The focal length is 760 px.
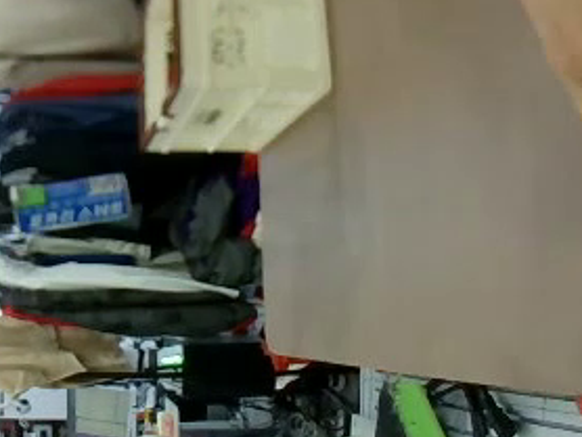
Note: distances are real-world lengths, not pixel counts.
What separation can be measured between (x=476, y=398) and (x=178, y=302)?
46.08 inches

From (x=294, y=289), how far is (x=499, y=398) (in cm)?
42.3

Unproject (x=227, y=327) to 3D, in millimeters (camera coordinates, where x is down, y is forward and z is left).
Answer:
(275, 1907, 157)

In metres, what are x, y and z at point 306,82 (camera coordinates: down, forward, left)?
(-0.166, 0.929, -0.021)

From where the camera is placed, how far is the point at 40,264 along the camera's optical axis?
1884mm

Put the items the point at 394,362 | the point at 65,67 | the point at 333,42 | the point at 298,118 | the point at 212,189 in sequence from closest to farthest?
1. the point at 394,362
2. the point at 333,42
3. the point at 298,118
4. the point at 212,189
5. the point at 65,67

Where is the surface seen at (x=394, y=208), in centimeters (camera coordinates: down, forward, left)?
(-1.0, 78.7, -10.8)

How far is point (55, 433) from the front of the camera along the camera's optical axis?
282.4cm

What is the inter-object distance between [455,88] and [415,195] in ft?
0.414

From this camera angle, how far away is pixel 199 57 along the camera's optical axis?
2.907ft

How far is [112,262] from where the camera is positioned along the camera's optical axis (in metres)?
1.936

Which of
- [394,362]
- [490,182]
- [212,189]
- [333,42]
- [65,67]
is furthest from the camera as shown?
[65,67]

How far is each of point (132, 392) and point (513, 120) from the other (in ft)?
8.217

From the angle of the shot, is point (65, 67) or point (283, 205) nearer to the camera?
point (283, 205)

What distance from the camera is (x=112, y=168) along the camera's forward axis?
192.6 cm

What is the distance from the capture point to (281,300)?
1207mm

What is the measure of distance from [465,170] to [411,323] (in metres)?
0.177

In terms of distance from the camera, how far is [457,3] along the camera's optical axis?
0.645 meters

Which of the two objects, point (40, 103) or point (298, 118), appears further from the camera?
point (40, 103)

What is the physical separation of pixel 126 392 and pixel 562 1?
274.6 centimetres

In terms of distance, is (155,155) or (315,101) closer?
(315,101)

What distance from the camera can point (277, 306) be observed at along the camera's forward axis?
122.5cm

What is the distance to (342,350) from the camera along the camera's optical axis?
0.922 meters
